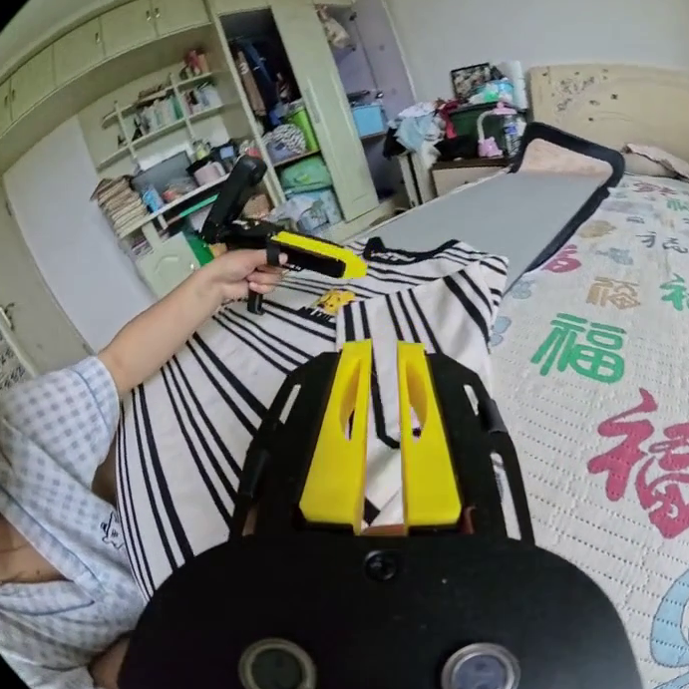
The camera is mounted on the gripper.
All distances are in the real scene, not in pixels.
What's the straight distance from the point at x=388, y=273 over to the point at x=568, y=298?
276 mm
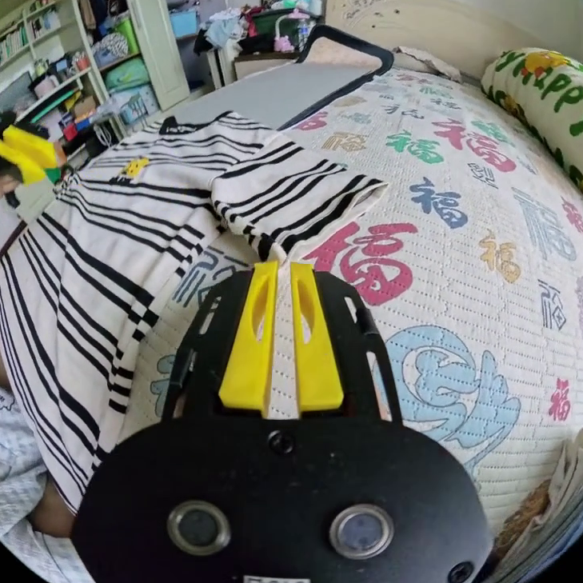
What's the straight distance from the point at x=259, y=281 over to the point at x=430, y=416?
164 mm
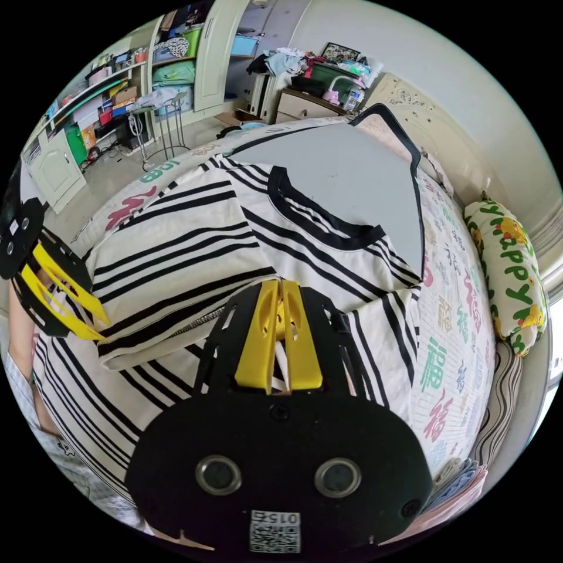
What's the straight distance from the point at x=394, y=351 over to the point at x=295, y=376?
202 mm
